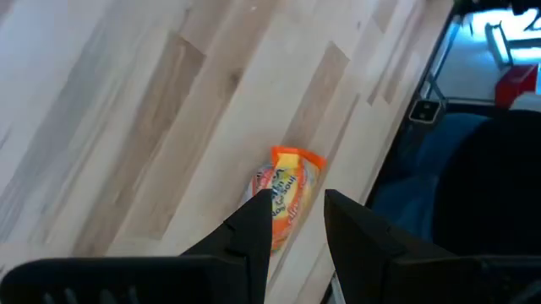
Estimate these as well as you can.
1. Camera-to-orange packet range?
About 31.9 cm
